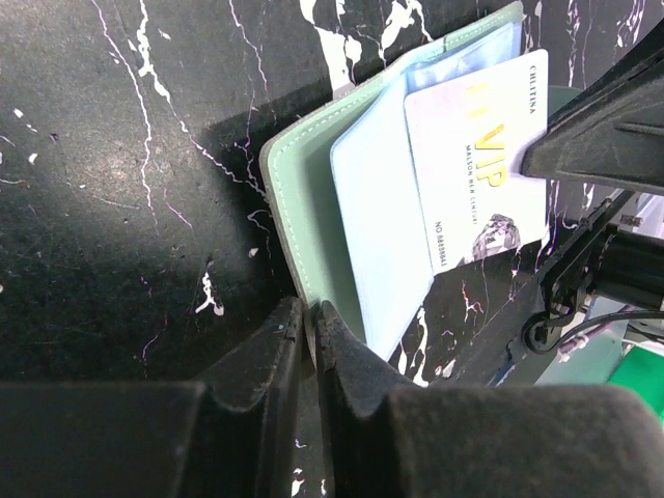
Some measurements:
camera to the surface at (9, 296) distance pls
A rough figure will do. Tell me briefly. About 96 millimetres from the camera.
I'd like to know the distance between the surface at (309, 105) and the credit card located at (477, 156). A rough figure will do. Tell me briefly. They're about 77 millimetres apart.
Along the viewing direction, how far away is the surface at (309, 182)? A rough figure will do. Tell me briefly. I'd estimate 138 millimetres.
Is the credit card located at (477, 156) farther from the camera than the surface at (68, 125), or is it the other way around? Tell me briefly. The farther one is the credit card located at (477, 156).
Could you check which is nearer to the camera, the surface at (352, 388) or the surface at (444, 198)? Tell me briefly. The nearer one is the surface at (352, 388).
